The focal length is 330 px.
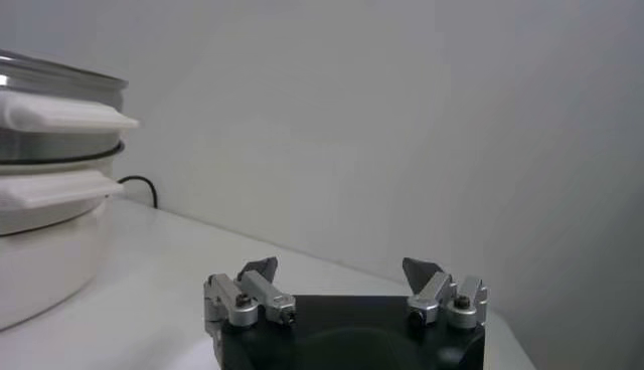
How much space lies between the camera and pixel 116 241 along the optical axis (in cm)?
46.3

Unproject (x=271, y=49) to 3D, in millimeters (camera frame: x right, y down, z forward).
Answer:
(-87, -217, 521)

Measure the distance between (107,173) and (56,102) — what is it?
0.347 feet

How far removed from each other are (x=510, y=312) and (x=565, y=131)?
11.22 inches

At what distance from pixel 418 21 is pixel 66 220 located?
483 mm

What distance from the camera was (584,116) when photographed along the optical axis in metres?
0.444

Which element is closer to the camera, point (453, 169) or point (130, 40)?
point (453, 169)

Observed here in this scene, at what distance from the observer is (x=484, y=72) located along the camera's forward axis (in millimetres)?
459

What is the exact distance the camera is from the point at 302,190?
1.790 ft

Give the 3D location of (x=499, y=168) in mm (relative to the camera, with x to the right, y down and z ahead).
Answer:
(253, -26, 477)

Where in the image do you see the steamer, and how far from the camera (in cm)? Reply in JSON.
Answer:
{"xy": [49, 121], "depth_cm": 21.4}

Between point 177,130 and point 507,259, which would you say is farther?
point 177,130

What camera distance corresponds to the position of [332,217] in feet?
1.784

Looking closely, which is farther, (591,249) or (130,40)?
(130,40)

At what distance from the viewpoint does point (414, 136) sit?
494 mm

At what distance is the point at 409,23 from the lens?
1.536 feet

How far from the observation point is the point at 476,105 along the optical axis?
468mm

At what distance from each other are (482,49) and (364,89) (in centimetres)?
17.0
